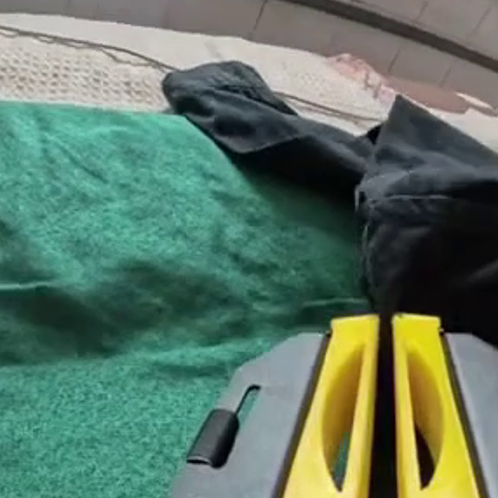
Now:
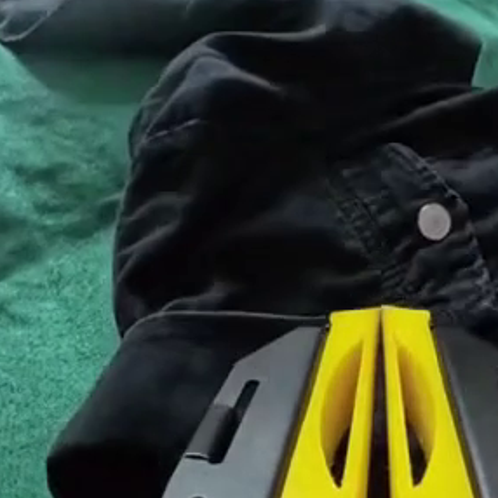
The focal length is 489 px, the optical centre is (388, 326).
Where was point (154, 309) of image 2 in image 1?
hidden
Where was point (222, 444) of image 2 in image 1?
on the gripper
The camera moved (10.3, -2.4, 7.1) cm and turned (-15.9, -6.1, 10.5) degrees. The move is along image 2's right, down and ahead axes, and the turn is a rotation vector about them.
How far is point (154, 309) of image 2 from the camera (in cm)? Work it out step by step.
Match in image 1: hidden, so can't triangulate
Estimated depth ≈ 16.5 cm
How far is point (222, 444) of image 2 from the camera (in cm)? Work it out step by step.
Match in image 1: it moves with the camera, so can't triangulate
Estimated depth ≈ 8.7 cm
